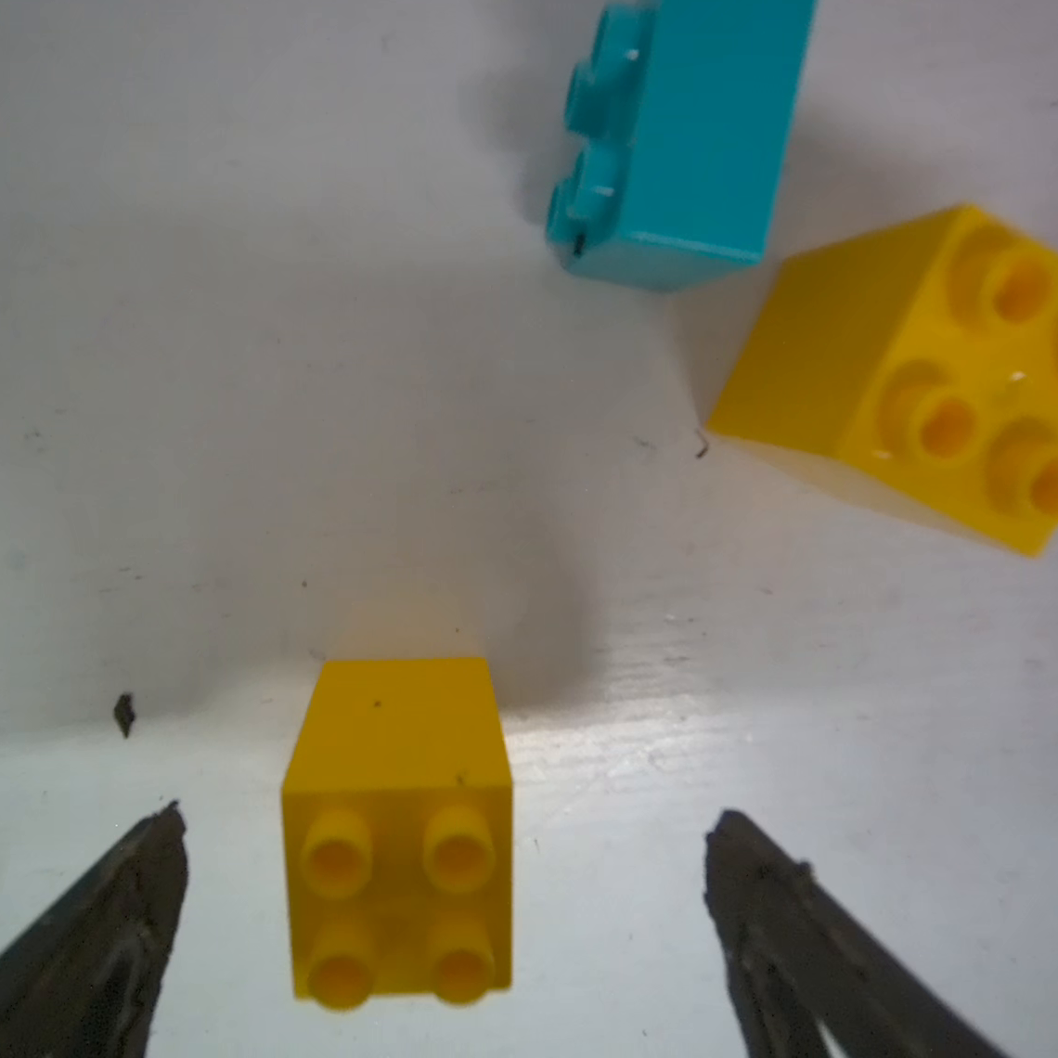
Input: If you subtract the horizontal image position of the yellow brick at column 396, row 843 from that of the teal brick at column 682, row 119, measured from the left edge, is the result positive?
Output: yes
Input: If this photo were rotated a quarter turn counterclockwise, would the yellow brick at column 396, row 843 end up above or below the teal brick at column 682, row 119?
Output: below
